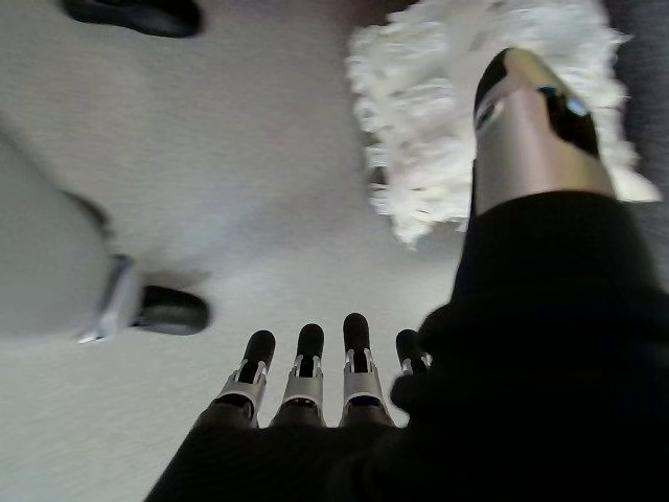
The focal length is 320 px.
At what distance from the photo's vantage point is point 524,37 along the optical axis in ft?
1.165

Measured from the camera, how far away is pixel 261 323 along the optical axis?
0.510 metres

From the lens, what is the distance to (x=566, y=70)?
339mm

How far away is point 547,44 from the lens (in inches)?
13.57

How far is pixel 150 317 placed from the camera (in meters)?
0.447

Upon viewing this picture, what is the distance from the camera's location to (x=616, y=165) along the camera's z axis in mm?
370
